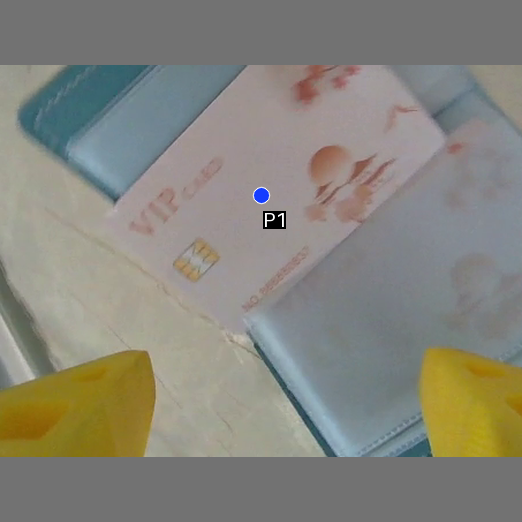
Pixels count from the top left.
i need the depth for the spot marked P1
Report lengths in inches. That's 4.9 in.
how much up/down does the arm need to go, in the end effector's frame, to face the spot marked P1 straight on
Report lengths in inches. 0.8 in up in the wrist view.
